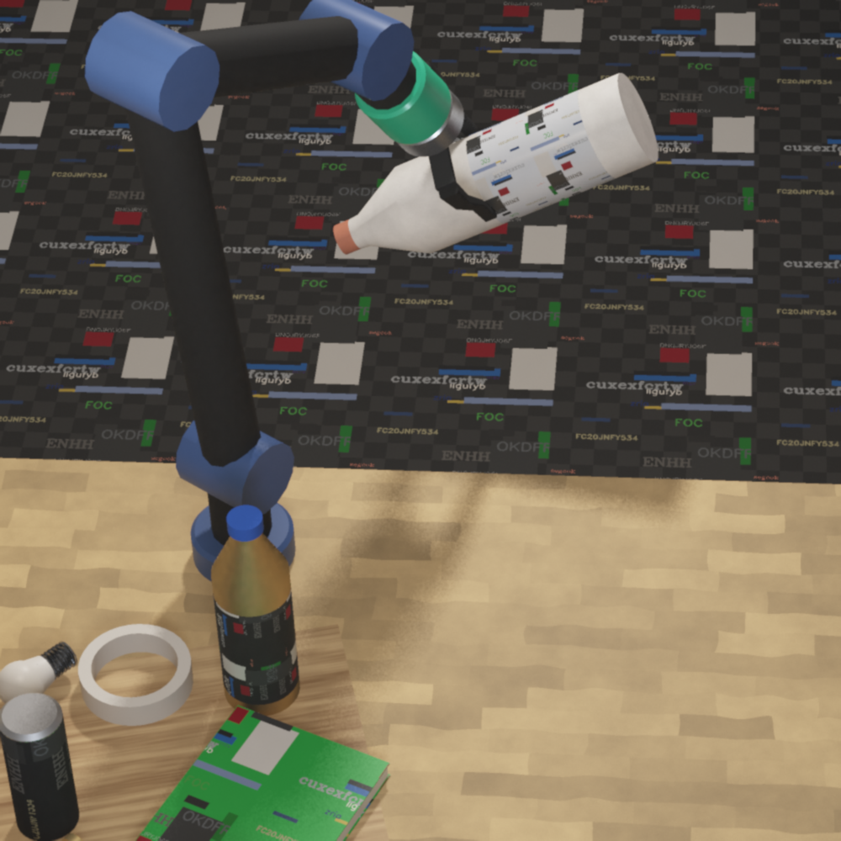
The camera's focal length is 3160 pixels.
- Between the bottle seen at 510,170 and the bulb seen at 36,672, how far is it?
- 0.63 m
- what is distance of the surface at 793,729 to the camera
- 2.70 m
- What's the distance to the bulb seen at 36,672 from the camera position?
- 2.74 m
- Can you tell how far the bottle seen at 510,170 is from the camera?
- 2.90 m
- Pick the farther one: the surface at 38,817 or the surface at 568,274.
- the surface at 568,274
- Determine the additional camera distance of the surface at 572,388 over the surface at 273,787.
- 1.36 m
